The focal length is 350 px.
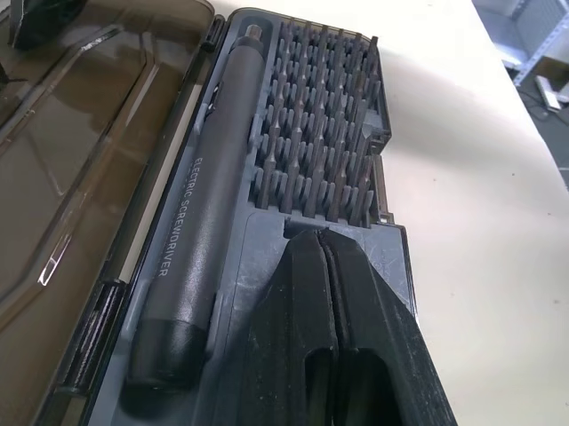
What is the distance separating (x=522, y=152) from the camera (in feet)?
0.603

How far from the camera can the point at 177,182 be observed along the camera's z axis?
0.355 feet

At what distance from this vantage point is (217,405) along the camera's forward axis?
7.3 cm

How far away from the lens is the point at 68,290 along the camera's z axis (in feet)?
0.309

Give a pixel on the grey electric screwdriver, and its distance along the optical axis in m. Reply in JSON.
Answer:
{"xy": [191, 240], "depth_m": 0.089}

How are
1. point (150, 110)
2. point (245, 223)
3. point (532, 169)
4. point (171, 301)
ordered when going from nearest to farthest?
1. point (171, 301)
2. point (245, 223)
3. point (150, 110)
4. point (532, 169)

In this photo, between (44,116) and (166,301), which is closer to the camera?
(166,301)

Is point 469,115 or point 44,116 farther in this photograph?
point 469,115

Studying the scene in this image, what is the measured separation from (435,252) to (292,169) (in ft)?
0.197

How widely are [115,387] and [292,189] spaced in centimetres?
7.1

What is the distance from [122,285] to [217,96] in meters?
0.074

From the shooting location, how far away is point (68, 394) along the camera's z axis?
77mm

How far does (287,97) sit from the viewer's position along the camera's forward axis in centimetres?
14.4

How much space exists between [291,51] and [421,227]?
0.331ft

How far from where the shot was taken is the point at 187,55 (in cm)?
16.3

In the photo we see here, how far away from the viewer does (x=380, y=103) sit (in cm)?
15.2

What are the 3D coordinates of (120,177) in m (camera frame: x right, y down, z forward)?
(-0.055, -0.012, 0.118)

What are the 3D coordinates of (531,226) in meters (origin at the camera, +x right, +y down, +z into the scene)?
(0.107, 0.006, 0.150)
